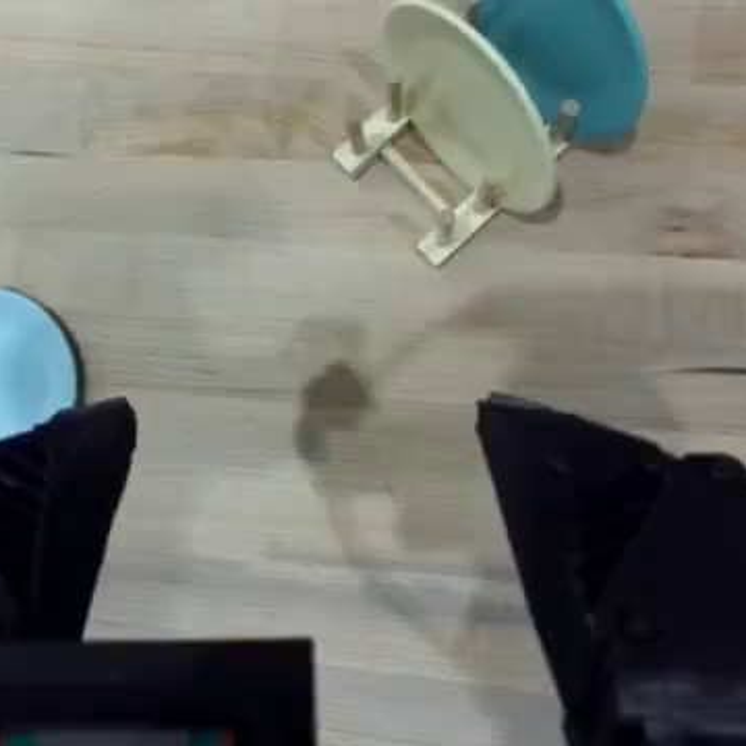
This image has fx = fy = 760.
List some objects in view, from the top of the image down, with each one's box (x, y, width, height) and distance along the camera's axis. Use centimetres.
1. light blue plate: [472, 0, 177, 143]; 32.7 cm
2. cream plate: [383, 0, 174, 213]; 34.4 cm

